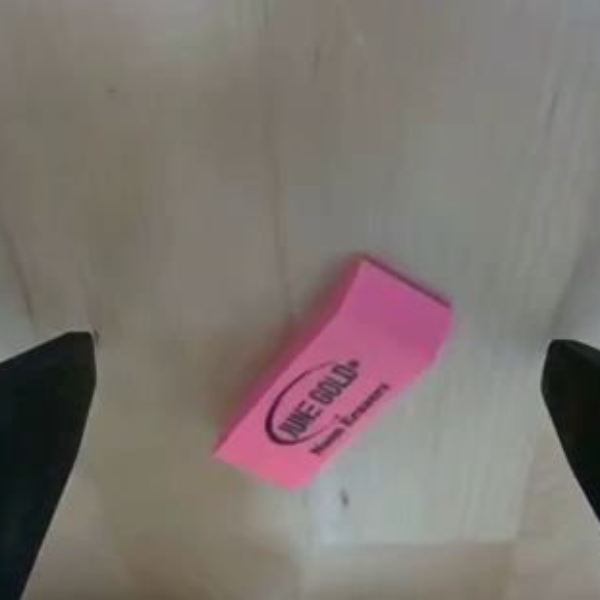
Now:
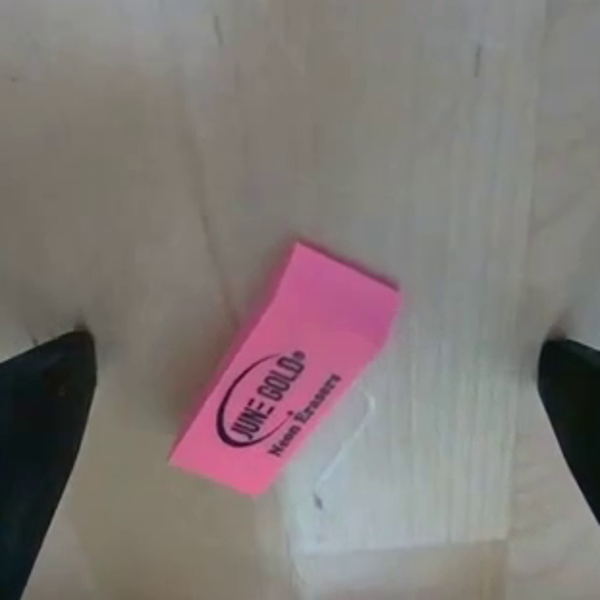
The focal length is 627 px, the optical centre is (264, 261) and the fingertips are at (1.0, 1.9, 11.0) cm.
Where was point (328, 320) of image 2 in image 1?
[384, 333]
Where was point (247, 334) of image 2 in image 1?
[308, 342]
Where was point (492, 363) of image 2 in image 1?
[525, 377]
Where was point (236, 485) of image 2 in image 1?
[275, 480]
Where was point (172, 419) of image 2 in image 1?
[222, 416]
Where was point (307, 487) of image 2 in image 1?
[337, 483]
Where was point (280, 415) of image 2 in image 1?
[327, 418]
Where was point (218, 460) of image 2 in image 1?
[262, 456]
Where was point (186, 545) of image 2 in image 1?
[214, 532]
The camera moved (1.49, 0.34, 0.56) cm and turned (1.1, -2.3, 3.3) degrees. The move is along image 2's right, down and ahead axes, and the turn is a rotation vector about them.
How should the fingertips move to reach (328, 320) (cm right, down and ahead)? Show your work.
In image 1: (384, 333)
Lens distortion: small
Without the rotation = (384, 333) rotated by (-1.1, 2.3, -3.3) degrees = (415, 338)
Disparity in x = 415 - 328 = 87 px
Pixels from centre = 415 - 264 = 151 px
Depth = (focal length × move right - pixels from centre × move ahead) / disparity = (627 × 1.49 - 151 × 0.56) / 87 = (934.23 - 84.56) / 87 = 849.67 / 87 = 9.8 cm
Right of the camera = (x - centre x) × depth / focal length = (328 - 264) × 9.8 / 627 = 1.0 cm
Down from the camera = (y - centre y) × depth / focal length = (320 - 261) × 9.8 / 627 = 0.9 cm
From the fingertips = (right, down, depth) - fingertips = (1.0, 0.9, 9.8) - (1.0, 1.9, 11.0) = (0.0, -1.0, -1.2) cm
Between the fingers? maybe
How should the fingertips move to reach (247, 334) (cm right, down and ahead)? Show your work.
In image 1: (308, 342)
Lens distortion: small
Without the rotation = (308, 342) rotated by (-1.1, 2.3, -3.3) degrees = (338, 351)
Disparity in x = 338 - 247 = 91 px
Pixels from centre = 338 - 264 = 74 px
Depth = (focal length × move right - pixels from centre × move ahead) / disparity = (627 × 1.49 - 74 × 0.56) / 91 = (934.23 - 41.44) / 91 = 892.79 / 91 = 9.8 cm
Right of the camera = (x - centre x) × depth / focal length = (247 - 264) × 9.8 / 627 = -0.3 cm
Down from the camera = (y - centre y) × depth / focal length = (334 - 261) × 9.8 / 627 = 1.1 cm
From the fingertips = (right, down, depth) - fingertips = (-0.3, 1.1, 9.8) - (1.0, 1.9, 11.0) = (-1.3, -0.8, -1.2) cm
Between the fingers? maybe
